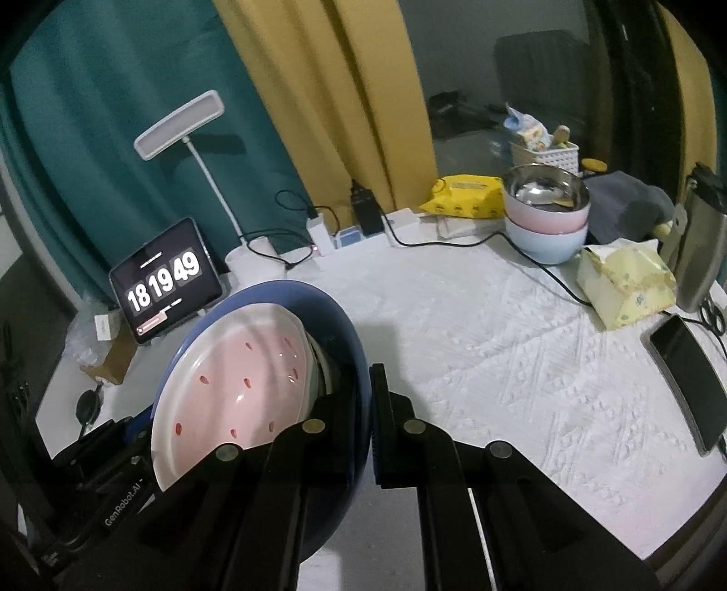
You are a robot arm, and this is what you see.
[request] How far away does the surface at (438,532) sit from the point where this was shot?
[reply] Approximately 4.1 cm.
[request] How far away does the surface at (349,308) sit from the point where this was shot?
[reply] Approximately 38.3 cm.
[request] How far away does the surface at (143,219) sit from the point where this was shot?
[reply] Approximately 45.4 cm.
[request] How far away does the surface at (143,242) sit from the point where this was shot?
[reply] Approximately 47.4 cm.
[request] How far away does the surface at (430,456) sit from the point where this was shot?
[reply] Approximately 6.5 cm.
